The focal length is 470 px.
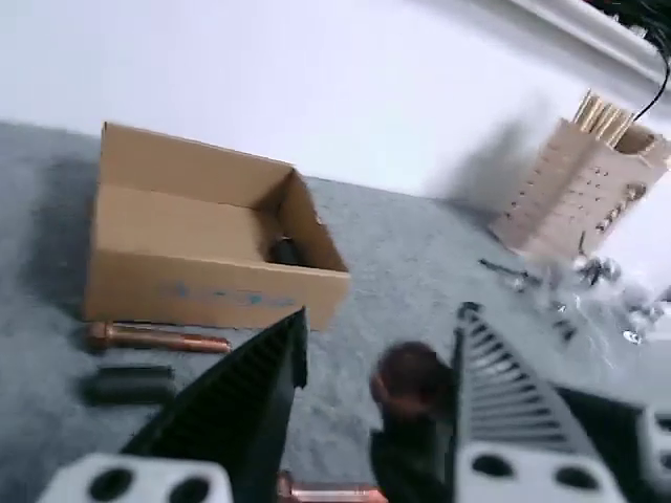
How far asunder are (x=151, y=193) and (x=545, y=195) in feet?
1.43

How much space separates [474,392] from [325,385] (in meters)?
0.20

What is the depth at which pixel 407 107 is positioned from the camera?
0.52 m

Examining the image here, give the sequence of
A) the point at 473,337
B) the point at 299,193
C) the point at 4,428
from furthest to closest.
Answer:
the point at 299,193 → the point at 4,428 → the point at 473,337

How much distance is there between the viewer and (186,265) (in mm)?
253

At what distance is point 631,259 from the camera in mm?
803

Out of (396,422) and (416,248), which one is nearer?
(396,422)

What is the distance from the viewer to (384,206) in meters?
0.53

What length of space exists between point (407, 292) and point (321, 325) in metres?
0.11

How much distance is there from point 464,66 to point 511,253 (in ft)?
0.72

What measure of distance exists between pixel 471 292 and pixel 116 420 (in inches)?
12.84

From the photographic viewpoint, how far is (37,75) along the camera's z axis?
37.1cm

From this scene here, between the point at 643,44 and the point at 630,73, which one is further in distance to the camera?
the point at 630,73

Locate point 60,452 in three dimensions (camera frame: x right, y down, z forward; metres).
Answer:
(-0.117, 0.084, 0.199)

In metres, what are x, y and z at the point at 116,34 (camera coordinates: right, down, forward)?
(-0.174, -0.172, 0.375)

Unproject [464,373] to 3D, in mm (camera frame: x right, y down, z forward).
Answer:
(27, 26, 101)

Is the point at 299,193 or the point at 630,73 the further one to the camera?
the point at 630,73

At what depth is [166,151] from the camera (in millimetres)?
359

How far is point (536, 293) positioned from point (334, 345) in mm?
281

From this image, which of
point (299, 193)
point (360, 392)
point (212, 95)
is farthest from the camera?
point (212, 95)

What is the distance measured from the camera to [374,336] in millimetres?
340

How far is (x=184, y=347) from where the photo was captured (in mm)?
263

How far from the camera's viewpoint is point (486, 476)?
0.07 m
